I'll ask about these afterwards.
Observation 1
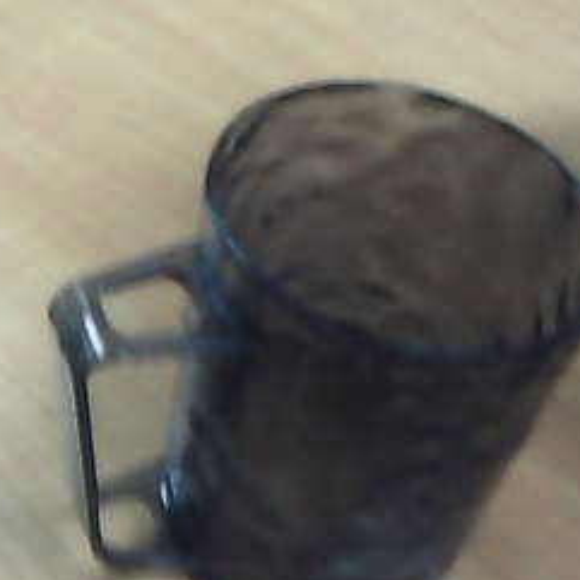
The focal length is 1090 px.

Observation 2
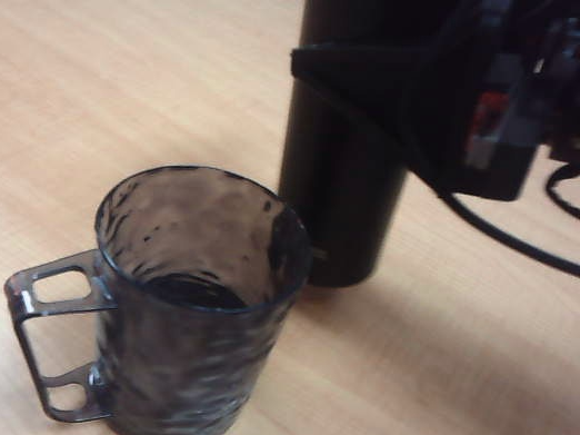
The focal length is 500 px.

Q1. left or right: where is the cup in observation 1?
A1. right

